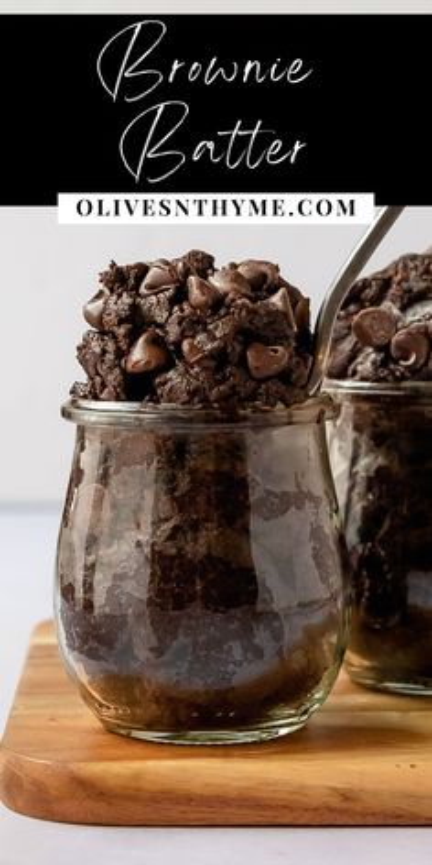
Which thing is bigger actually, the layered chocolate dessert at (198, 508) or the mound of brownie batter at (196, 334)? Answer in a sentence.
Size-wise, of the layered chocolate dessert at (198, 508) and the mound of brownie batter at (196, 334), the bigger one is the layered chocolate dessert.

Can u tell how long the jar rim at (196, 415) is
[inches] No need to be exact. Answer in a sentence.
Judging from the image, the jar rim at (196, 415) is about 3 inches long.

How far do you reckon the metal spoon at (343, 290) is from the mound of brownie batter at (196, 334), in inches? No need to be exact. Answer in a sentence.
The metal spoon at (343, 290) and the mound of brownie batter at (196, 334) sit about 2 inches from each other.

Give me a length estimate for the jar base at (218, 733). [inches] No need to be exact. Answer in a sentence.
At its longest, the jar base at (218, 733) measures roughly 2 inches.

